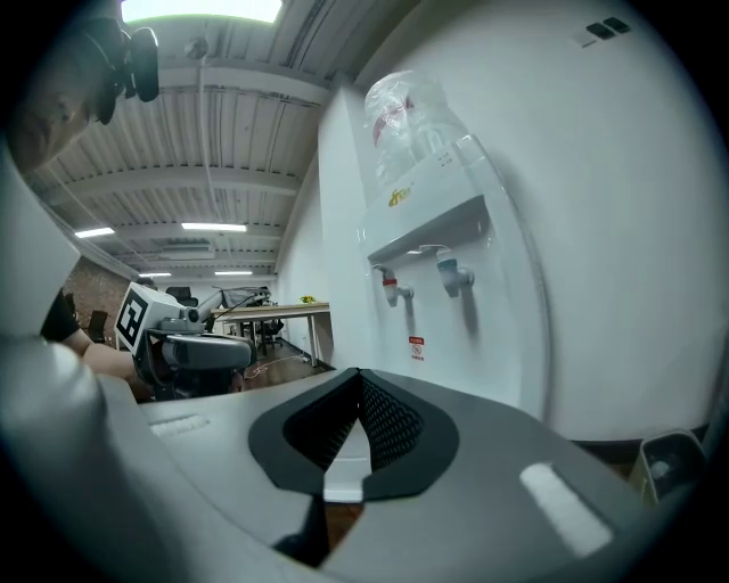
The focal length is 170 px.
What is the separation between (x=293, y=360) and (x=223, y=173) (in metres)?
3.162

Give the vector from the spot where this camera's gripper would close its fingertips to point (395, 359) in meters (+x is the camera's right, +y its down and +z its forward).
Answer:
(0.077, 0.099, 0.227)

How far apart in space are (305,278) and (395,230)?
2.321m

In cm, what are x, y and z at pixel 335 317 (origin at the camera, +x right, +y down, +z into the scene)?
(-15.9, 19.4, 102.4)

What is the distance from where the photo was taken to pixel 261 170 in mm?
2257

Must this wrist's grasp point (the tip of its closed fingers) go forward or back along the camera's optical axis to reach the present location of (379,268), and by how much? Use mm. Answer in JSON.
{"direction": "forward", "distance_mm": 186}

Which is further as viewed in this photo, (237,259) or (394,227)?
(237,259)

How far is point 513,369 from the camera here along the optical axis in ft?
0.511

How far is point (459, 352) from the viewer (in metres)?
0.230

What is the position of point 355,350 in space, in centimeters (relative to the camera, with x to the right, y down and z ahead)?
(-2.8, 32.2, 82.1)

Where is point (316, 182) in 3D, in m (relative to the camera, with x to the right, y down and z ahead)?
(-0.602, -1.356, 2.048)

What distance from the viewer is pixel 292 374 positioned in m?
1.888

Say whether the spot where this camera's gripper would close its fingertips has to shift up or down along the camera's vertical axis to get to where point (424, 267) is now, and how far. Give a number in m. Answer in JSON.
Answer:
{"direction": "up", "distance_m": 0.084}

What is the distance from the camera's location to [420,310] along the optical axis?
0.967 ft

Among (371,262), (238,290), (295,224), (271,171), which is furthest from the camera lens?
(295,224)

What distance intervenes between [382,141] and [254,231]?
4.333 m

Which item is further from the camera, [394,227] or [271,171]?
[271,171]

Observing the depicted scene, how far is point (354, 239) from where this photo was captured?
797 millimetres

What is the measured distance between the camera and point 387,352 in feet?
1.122

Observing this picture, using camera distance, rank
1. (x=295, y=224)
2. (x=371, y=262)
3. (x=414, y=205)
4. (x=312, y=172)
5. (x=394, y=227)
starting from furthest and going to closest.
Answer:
1. (x=295, y=224)
2. (x=312, y=172)
3. (x=371, y=262)
4. (x=394, y=227)
5. (x=414, y=205)

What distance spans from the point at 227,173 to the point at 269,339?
4.149 meters

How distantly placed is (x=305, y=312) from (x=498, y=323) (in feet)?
4.383

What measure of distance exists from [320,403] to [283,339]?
560.8 centimetres

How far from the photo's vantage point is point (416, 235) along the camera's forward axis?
26.8 centimetres

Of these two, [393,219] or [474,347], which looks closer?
[474,347]

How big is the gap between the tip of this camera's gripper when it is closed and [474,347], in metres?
0.200

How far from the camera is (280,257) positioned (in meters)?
4.430
